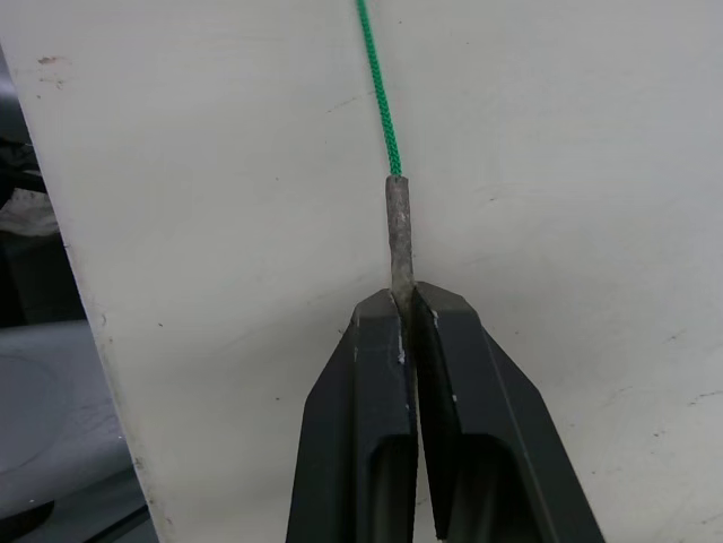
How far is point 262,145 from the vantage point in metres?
0.113

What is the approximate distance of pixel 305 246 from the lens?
0.359 ft

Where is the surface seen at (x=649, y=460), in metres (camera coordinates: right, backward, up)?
(0.067, -0.101, -0.045)

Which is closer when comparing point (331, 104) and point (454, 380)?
point (454, 380)

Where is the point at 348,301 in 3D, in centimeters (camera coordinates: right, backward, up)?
(-0.3, -10.7, -0.8)

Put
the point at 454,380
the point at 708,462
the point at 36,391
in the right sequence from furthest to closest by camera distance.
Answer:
the point at 36,391 > the point at 708,462 > the point at 454,380

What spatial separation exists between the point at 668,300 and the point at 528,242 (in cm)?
3.8

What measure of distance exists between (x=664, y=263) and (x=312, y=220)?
0.291 ft

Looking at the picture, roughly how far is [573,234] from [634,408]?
44 mm

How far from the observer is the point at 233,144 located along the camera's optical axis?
0.114 meters

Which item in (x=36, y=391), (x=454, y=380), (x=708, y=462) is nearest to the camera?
(x=454, y=380)

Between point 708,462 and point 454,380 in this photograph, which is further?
point 708,462

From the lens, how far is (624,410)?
0.103 meters

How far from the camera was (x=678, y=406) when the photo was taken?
0.104 metres

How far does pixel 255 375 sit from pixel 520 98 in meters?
0.097

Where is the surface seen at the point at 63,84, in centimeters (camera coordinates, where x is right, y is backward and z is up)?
(-7.9, -11.6, 4.8)

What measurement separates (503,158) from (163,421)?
10.4 cm

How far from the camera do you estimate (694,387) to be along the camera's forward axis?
0.105 metres

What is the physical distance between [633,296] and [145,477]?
0.407 ft

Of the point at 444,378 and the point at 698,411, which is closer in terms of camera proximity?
the point at 444,378

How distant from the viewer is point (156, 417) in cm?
10.2

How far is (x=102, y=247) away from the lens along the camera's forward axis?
0.109 meters

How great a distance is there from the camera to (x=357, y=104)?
114 millimetres
